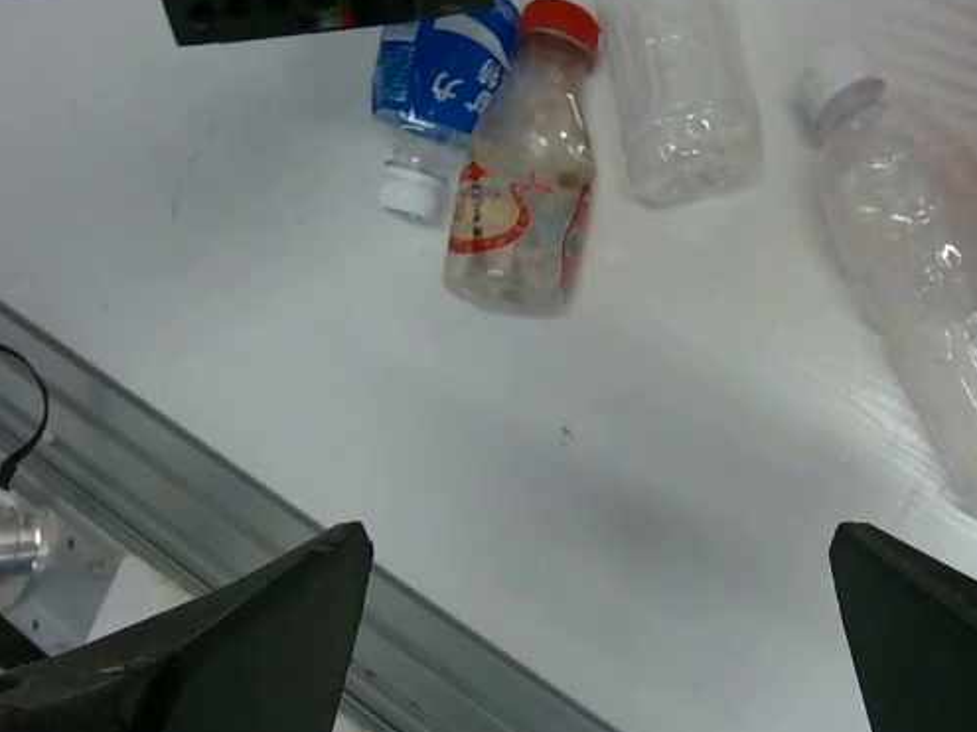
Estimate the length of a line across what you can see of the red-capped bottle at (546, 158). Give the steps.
Real size ≈ 6.0 cm
Edge pixels: (472, 145), (593, 167)
Size in the image = sqrt((593 - 472)^2 + (167 - 145)^2) = 123 px
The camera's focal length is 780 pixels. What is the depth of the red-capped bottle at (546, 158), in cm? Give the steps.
Depth = focal length * real size / size in the image = 780 * 6.0 / 123 = 38.0 cm
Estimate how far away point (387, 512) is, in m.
0.422
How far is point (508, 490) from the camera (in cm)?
40.1
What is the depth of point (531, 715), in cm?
39.2
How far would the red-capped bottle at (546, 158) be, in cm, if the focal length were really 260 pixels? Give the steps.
Depth = focal length * real size / size in the image = 260 * 6.0 / 123 = 12.7 cm
